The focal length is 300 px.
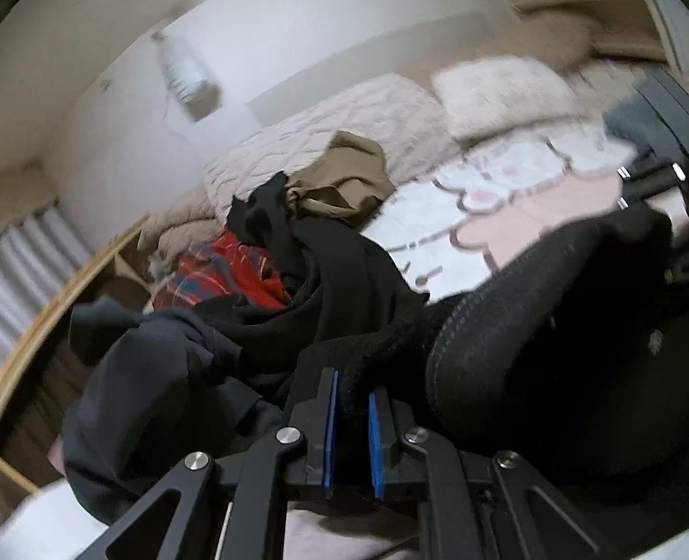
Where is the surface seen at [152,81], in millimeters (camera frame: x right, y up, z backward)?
(-733, 778, -774)

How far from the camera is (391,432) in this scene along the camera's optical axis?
71 millimetres

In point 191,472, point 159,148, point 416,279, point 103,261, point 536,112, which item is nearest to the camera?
point 191,472

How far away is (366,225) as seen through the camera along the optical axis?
60.9 cm

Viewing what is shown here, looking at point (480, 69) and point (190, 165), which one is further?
point (190, 165)

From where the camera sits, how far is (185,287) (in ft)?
1.39

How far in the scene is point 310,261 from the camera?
310 mm

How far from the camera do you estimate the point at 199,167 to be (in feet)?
3.27

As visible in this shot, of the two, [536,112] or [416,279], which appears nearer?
[416,279]

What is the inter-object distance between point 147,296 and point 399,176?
31.63 inches

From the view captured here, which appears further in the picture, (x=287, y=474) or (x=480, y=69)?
(x=480, y=69)

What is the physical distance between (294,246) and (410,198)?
0.35 meters

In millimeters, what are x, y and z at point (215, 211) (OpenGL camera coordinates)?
(-348, 189, -742)

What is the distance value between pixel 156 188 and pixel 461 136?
3.578 feet

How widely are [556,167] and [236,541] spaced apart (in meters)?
0.58

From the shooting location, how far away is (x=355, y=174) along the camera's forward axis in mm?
623

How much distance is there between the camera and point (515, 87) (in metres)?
0.52

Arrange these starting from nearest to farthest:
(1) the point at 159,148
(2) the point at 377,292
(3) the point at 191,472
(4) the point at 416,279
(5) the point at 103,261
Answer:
1. (3) the point at 191,472
2. (2) the point at 377,292
3. (4) the point at 416,279
4. (5) the point at 103,261
5. (1) the point at 159,148

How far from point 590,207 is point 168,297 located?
0.66m

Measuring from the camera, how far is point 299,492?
0.188 feet

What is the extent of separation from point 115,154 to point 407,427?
1342mm

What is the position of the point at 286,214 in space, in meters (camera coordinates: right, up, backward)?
(-0.071, 0.080, -0.353)

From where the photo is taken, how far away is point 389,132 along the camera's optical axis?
2.202 feet
